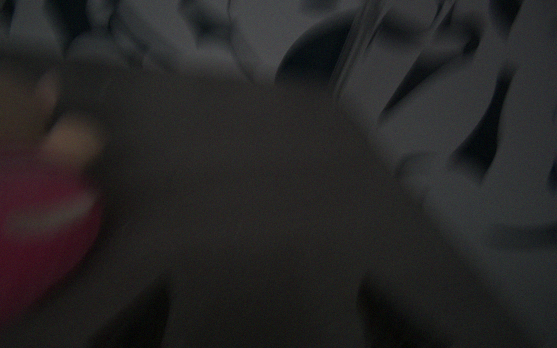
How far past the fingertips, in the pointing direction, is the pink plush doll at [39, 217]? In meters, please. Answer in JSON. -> {"result_m": 0.014}
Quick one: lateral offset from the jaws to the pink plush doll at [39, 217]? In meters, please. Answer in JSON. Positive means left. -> {"left_m": 0.107}
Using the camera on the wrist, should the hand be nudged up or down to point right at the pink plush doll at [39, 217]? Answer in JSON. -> {"result": "up"}
